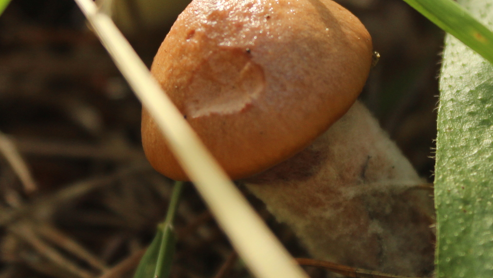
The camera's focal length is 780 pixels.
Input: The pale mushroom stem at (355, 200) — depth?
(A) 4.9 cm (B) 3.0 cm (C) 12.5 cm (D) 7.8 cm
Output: C
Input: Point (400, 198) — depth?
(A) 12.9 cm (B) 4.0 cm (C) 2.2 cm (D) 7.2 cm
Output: A
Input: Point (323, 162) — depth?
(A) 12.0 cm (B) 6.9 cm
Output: A
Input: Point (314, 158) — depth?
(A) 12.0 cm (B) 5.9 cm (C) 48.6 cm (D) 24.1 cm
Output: A
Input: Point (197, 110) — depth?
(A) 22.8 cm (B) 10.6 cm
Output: B
